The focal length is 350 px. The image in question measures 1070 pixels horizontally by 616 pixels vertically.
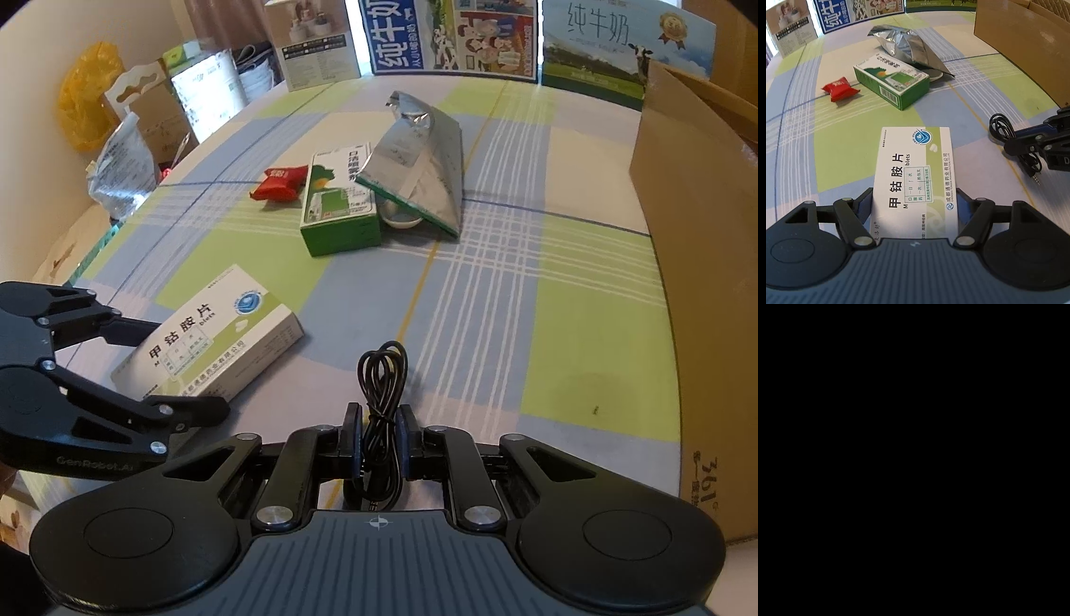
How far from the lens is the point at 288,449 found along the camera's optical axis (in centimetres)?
8.6

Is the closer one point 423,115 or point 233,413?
point 233,413

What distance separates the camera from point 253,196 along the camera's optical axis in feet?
1.00

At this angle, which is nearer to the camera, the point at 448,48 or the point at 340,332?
the point at 340,332

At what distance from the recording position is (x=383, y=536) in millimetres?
52

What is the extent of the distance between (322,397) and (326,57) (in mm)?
575

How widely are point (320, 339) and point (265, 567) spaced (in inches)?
7.07

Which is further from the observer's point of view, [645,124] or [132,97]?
[132,97]

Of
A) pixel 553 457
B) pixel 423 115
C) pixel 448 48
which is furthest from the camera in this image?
pixel 448 48

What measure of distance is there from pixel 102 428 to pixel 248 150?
1.348ft

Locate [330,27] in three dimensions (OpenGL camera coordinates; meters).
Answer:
(-0.077, 0.494, -0.425)

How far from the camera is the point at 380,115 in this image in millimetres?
399

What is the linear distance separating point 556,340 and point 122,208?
1201 mm

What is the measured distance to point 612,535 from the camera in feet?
0.14

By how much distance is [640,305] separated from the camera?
0.19 meters

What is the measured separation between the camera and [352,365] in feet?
0.67

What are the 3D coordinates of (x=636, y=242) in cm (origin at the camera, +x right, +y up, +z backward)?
(20.7, 6.8, -22.3)

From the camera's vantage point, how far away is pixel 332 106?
44.4 cm

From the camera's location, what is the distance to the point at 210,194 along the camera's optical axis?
359mm

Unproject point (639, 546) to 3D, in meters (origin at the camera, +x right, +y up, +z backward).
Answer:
(0.044, -0.037, -0.039)

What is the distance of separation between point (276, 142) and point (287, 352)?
32.3 centimetres

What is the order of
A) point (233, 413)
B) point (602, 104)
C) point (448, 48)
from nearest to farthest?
point (233, 413), point (602, 104), point (448, 48)

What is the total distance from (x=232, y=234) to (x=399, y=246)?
161 mm
